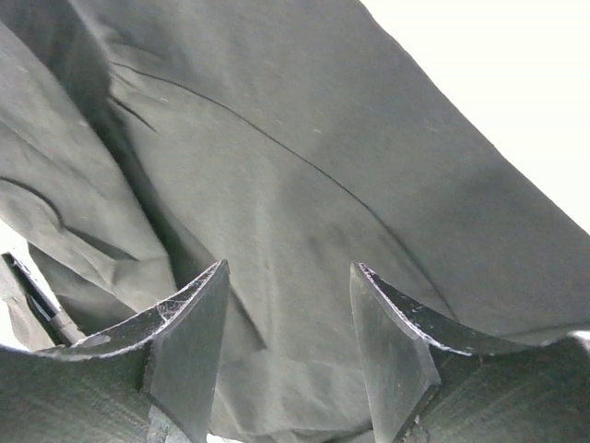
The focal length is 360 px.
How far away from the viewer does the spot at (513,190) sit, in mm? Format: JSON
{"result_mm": 134}
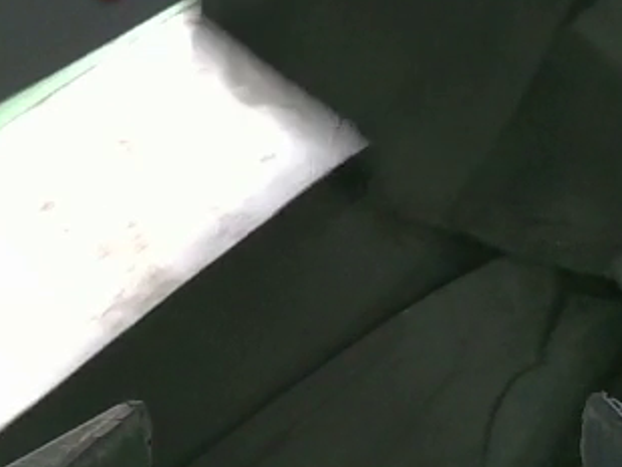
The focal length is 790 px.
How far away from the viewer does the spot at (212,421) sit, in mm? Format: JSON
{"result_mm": 349}
